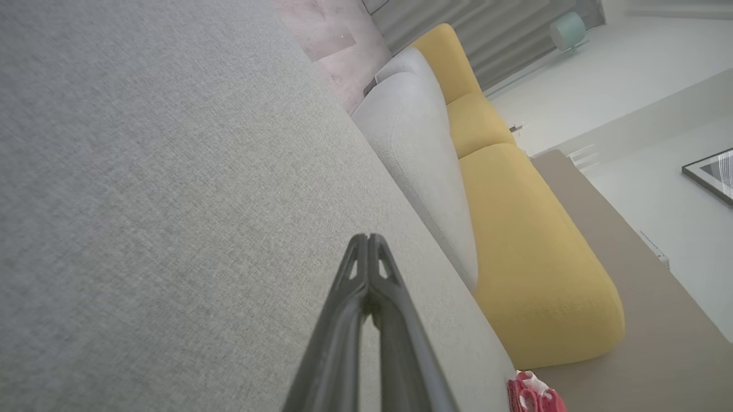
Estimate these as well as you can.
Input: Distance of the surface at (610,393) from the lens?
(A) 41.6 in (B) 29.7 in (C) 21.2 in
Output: (B) 29.7 in
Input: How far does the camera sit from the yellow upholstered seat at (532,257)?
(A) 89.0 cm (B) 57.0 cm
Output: (A) 89.0 cm
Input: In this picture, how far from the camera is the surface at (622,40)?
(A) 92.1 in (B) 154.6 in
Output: (A) 92.1 in
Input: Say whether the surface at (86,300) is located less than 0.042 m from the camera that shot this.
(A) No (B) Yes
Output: (A) No
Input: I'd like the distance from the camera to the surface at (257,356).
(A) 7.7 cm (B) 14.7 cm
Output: (B) 14.7 cm
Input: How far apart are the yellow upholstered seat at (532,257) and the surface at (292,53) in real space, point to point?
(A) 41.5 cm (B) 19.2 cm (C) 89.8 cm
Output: (C) 89.8 cm
